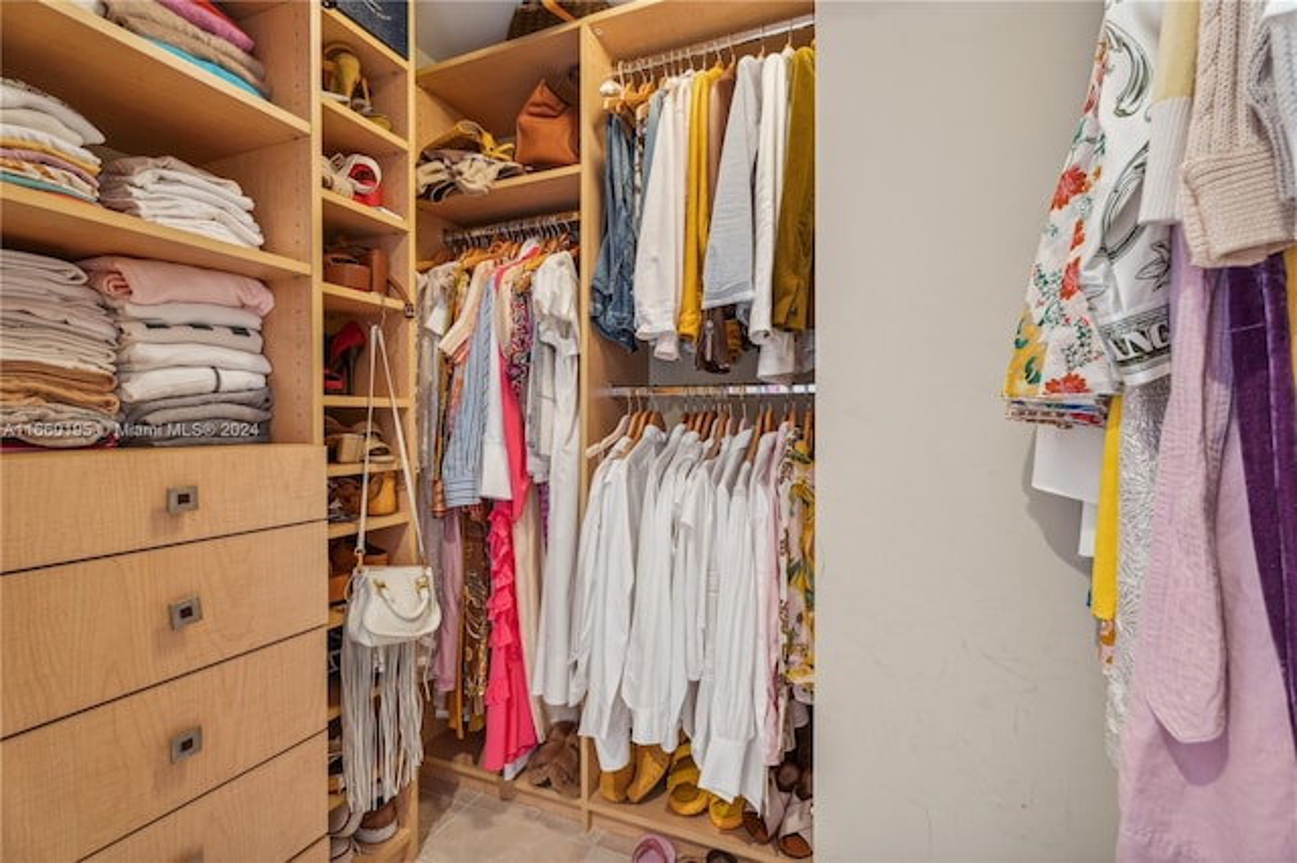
1. I'd like the distance from the camera to the hanging white shirt at pixel x=560, y=473. (Unit: centimeters) Round it. Number only.
172
2. How far does the white handbag with fringe at pixel x=386, y=645 lie from the point of view of this shot? (Unit: centimeters) Round it. Number only.
153
3. What distance is the hanging pink dress from the camera at? (Unit: centimeters) Round it. Number only.
178
4. In this picture, how far from the camera is the folded pink garment at pixel x=175, y=284? (Unit: centimeters) Round it. Number only.
126
5. What's the distance from my viewpoint to the brown leather handbag at pixel x=548, y=130? (Unit: centimeters) Round it. Number only.
177
6. Tell me the distance between the brown leather handbag at pixel x=548, y=130 and the hanging white shirt at pixel x=560, y=473. (Unit: centimeters) Round it. Number only.
89
7. Can you measure the hanging pink dress at pixel x=507, y=616 to the white handbag with fringe at pixel x=386, y=645? (Unit: centimeters) Round it. Number only.
33
